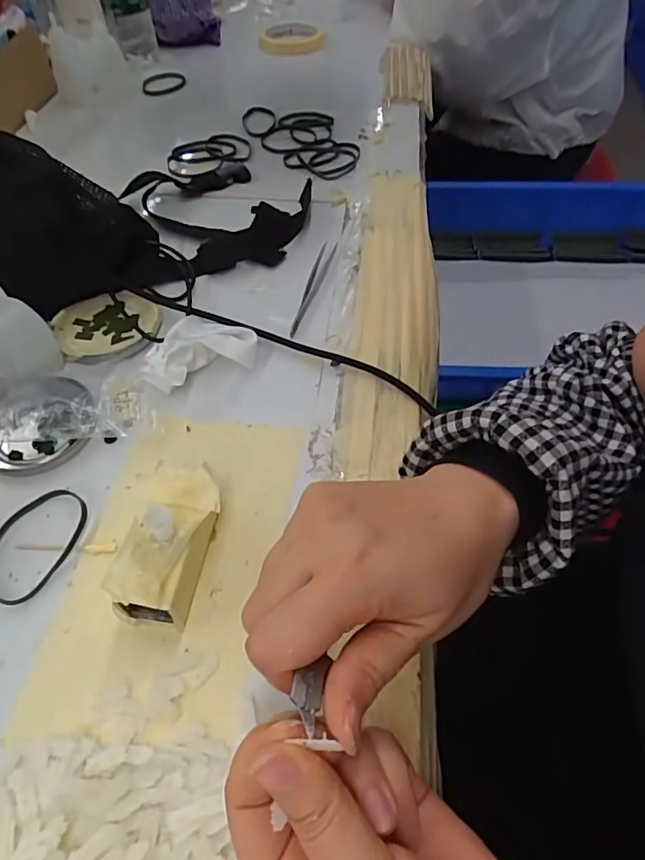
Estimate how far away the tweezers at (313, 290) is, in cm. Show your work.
Edge pixels: (333, 245), (293, 337)
Real span across the view ≈ 8.5 cm
Span in pixels = √((333 − 293)² + (337 − 245)²) = 100 px
Focal length ≈ 530 px
Depth = focal length × real span ÷ span in pixels = 530 × 8.5 ÷ 100 = 45.0 cm
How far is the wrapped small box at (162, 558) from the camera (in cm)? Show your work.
Edge pixels: (185, 468), (138, 620)
Real span across the view ≈ 8.7 cm
Span in pixels = √((185 − 138)² + (620 − 468)²) = 159 px
Depth = focal length × real span ÷ span in pixels = 530 × 8.7 ÷ 159 = 29.0 cm
